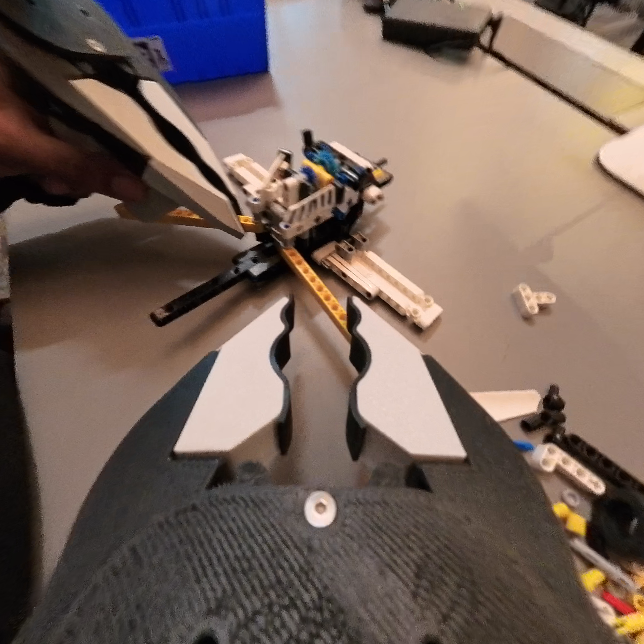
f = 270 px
From where the picture was taken, the spot at (9,397) is about 16.3 centimetres away.
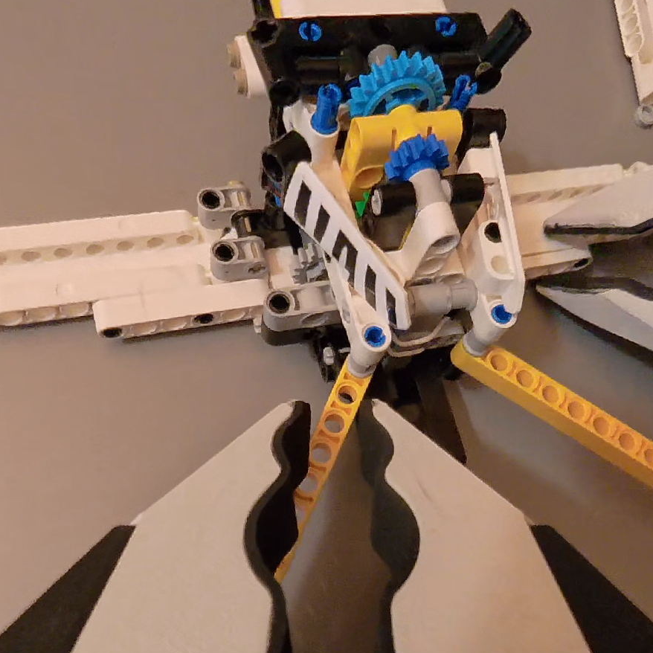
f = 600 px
From where the picture was taken, the spot at (175,22) is about 21.1 centimetres away.
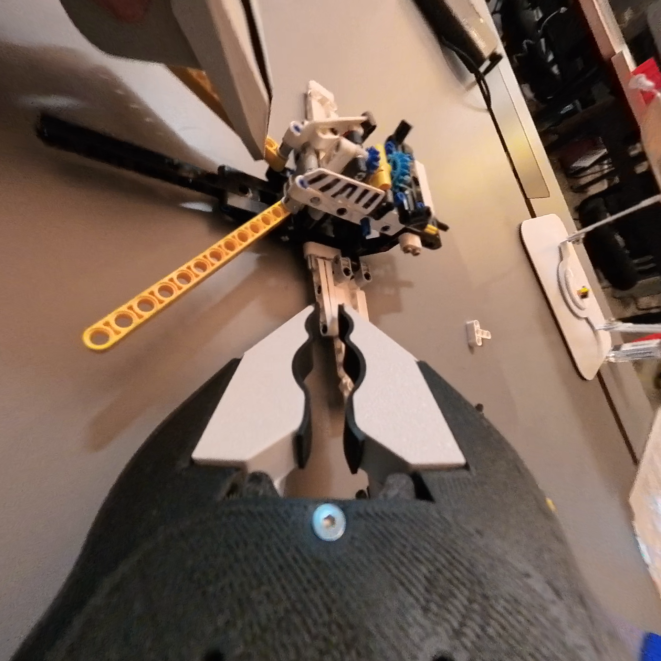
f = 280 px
From where the picture was taken, the spot at (215,315) is about 14.1 centimetres away.
